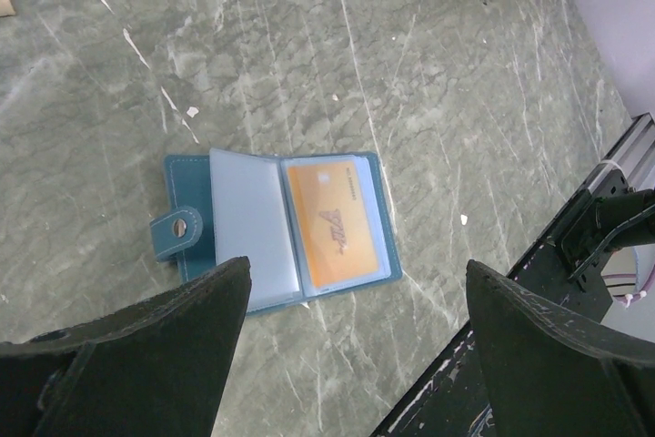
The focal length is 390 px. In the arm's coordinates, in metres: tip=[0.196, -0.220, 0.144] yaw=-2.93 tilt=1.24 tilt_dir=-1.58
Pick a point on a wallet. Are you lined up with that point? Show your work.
Wallet: at (284, 211)
Spot straight below the gripper: (263, 292)
Error right in the picture ≈ 0.010 m
Error up in the picture ≈ 0.054 m
Picture right, in the arm's axes = (cos(yaw), sin(yaw)) = (cos(-2.93), sin(-2.93)) = (-0.978, -0.210)
Picture up, in the arm's axes = (-sin(yaw), cos(yaw)) = (0.210, -0.978)
Move = error right · picture right + error up · picture up = 0.010 · (-0.978, -0.210) + 0.054 · (0.210, -0.978) = (0.002, -0.055) m
Target = tip + move = (0.196, -0.220) + (0.002, -0.055) = (0.198, -0.275) m
Distance to move = √(0.002² + (-0.055)²) = 0.055 m
Lined up (within 0.02 m)? 0.055 ≥ 0.02, so no
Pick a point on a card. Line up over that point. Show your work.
Card: at (329, 207)
Spot straight below the gripper: (263, 292)
Error right in the picture ≈ 0.042 m
Error up in the picture ≈ 0.064 m
Picture right, in the arm's axes = (cos(yaw), sin(yaw)) = (cos(-2.93), sin(-2.93)) = (-0.978, -0.210)
Picture up, in the arm's axes = (-sin(yaw), cos(yaw)) = (0.210, -0.978)
Move = error right · picture right + error up · picture up = 0.042 · (-0.978, -0.210) + 0.064 · (0.210, -0.978) = (-0.028, -0.071) m
Target = tip + move = (0.196, -0.220) + (-0.028, -0.071) = (0.168, -0.291) m
Distance to move = √((-0.028)² + (-0.071)²) = 0.076 m
Already lined up (within 0.02 m)? 0.076 ≥ 0.02, so no
